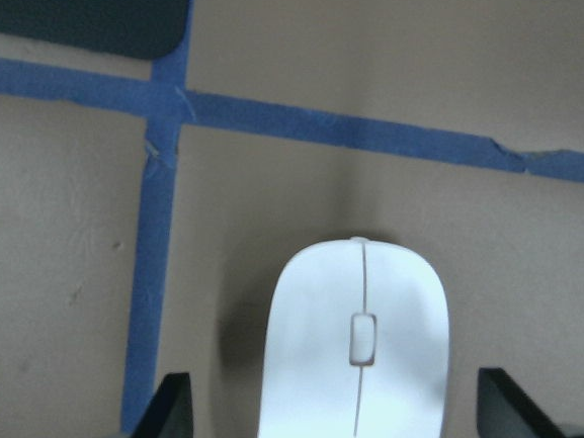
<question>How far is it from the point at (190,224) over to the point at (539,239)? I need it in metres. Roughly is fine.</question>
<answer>around 0.12 m</answer>
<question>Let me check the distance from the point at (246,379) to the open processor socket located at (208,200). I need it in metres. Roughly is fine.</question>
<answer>not in view</answer>
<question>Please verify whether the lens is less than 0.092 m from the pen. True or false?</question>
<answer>no pen visible</answer>
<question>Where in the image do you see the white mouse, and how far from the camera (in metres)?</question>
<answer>(353,353), 0.14 m</answer>
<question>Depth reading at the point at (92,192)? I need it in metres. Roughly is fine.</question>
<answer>around 0.14 m</answer>
